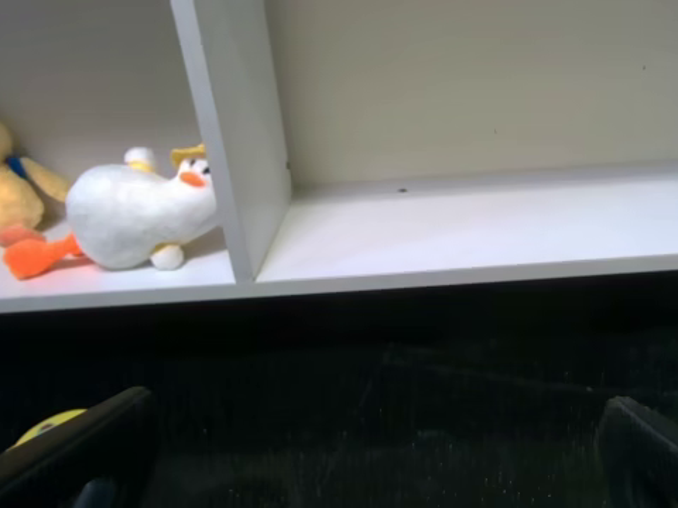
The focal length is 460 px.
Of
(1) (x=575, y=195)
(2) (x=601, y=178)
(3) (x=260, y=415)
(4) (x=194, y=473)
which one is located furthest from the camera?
(2) (x=601, y=178)

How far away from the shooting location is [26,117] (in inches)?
17.50

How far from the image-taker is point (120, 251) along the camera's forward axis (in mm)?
341

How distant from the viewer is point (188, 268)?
13.64 inches

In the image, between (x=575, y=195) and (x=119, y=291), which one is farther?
(x=575, y=195)

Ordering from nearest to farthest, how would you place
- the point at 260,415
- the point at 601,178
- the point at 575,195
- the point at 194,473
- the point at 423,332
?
the point at 194,473 < the point at 260,415 < the point at 423,332 < the point at 575,195 < the point at 601,178

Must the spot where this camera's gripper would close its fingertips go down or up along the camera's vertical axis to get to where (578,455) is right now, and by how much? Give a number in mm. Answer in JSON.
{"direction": "down", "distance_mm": 88}

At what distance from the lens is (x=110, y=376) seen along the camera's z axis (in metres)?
0.39

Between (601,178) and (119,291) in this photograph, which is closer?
(119,291)

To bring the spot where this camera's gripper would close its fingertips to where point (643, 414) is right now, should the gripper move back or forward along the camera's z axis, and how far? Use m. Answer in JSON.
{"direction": "back", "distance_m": 0.018}

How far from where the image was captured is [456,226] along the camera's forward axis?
0.37 metres

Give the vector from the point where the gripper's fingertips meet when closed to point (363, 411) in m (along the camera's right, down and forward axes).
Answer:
(0.008, 0.076, 0.216)

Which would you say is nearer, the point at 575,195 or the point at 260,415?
the point at 260,415

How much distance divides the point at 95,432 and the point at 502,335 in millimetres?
330

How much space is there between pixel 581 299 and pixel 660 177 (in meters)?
0.16

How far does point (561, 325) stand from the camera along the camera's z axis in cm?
36.0

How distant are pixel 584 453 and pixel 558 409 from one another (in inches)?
1.35

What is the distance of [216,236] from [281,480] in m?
0.19

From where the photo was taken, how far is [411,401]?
316 mm

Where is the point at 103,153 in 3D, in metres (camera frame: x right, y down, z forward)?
(-0.220, -0.095, 0.455)

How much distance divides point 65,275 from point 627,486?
376mm

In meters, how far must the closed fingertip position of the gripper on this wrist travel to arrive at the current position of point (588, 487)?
0.21

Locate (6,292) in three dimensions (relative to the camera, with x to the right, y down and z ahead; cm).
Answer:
(-23.3, 2.8, 34.5)

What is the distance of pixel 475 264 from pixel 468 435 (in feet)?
0.37

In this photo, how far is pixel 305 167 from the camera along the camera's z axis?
1.589ft

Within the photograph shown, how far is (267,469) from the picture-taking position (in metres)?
0.29

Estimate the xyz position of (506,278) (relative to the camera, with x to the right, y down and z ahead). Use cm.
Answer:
(11.6, 1.7, 31.2)
